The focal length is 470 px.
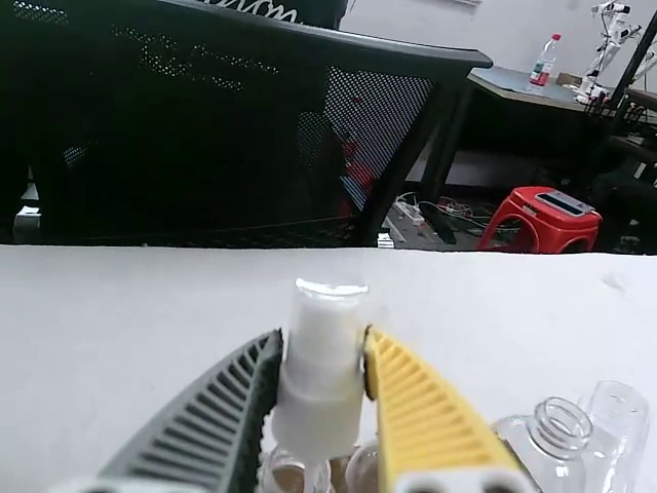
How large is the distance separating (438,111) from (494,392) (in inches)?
11.30

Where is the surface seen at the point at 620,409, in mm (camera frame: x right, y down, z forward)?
(201, 111, 311)

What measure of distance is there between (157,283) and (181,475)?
23.9 centimetres

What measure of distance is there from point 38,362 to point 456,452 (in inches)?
9.17

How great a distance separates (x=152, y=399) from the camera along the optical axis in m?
0.246

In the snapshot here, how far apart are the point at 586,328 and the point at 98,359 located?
349mm

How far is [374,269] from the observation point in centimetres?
35.0

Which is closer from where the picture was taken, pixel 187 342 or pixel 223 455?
pixel 223 455

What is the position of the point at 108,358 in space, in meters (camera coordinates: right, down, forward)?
(-0.116, 0.064, 0.257)

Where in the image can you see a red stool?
[545,217]

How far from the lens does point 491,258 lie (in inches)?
16.03

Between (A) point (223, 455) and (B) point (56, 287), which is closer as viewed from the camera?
(A) point (223, 455)

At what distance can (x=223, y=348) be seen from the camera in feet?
0.911

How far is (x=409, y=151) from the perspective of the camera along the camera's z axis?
497mm

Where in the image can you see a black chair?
(256, 124)

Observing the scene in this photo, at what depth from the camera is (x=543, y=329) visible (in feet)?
1.151

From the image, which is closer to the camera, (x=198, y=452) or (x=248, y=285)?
(x=198, y=452)

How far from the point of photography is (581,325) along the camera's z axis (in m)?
0.369

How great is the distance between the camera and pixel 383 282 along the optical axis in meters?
0.341
